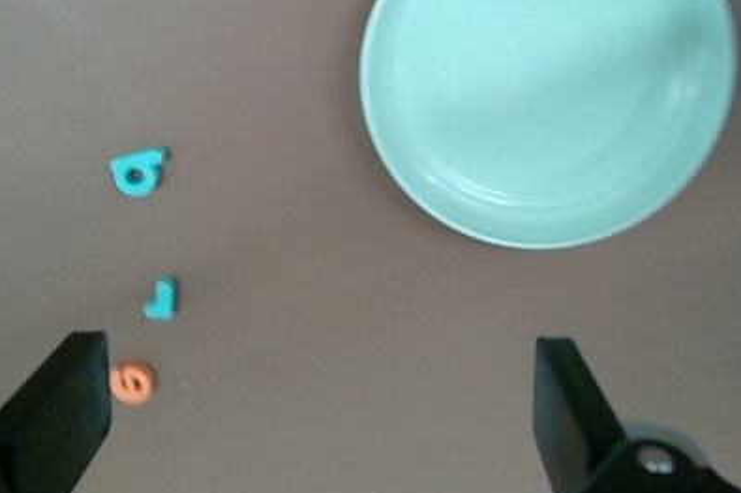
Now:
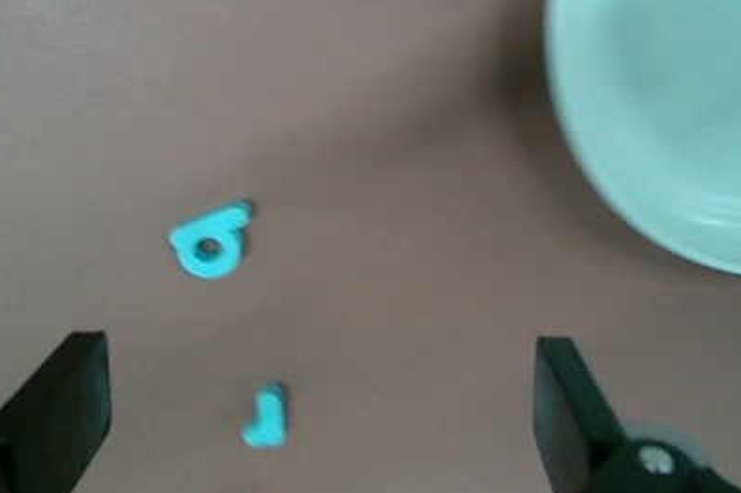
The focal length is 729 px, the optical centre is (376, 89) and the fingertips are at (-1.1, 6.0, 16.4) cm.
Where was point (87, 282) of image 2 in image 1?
[52, 189]
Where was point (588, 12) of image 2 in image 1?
[393, 55]
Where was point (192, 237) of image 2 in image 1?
[125, 166]
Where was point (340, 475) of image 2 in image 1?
[209, 348]
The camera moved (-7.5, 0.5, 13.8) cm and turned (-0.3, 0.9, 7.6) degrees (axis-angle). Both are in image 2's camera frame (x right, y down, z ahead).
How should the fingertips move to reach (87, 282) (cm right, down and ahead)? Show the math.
In image 1: (52, 189)
Lens distortion: small
With the camera's turn undone = (52, 189) rotated by (0.3, -0.9, -7.6) degrees = (54, 229)
Disparity in y = 229 - 282 = -53 px
Pixels from centre = 229 - 89 = 140 px
Depth = (focal length · move down - pixels from centre · move ahead) / disparity = (729 · 0.5 - 140 · 13.8) / (-53) = (364.5 - 1932) / (-53) = -1567.5 / (-53) = 29.6 cm
Right of the camera = (x - centre x) · depth / focal length = (87 - 376) · 29.6 / 729 = -11.7 cm
Down from the camera = (y - centre y) · depth / focal length = (282 - 89) · 29.6 / 729 = 7.8 cm
From the fingertips = (right, down, depth) - fingertips = (-11.7, 7.8, 29.6) - (-1.1, 6.0, 16.4) = (-10.6, 1.8, 13.2) cm
Would closing now pinch that exact spot? no
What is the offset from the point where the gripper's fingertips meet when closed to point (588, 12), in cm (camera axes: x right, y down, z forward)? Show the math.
In image 1: (393, 55)
Lens distortion: small
With the camera's turn undone = (393, 55) rotated by (0.3, -0.9, -7.6) degrees = (377, 50)
Disparity in x = 377 - 588 = -211 px
Pixels from centre = 377 - 376 = 1 px
Depth = (focal length · move right - pixels from centre · move ahead) / disparity = (729 · (-7.5) - 1 · 13.8) / (-211) = (-5467.5 - 13.8) / (-211) = -5481.3 / (-211) = 26.0 cm
Right of the camera = (x - centre x) · depth / focal length = (588 - 376) · 26.0 / 729 = 7.6 cm
Down from the camera = (y - centre y) · depth / focal length = (12 - 89) · 26.0 / 729 = -2.7 cm
From the fingertips = (right, down, depth) - fingertips = (7.6, -2.7, 26.0) - (-1.1, 6.0, 16.4) = (8.7, -8.7, 9.6) cm
Would closing now pinch that exact spot? no
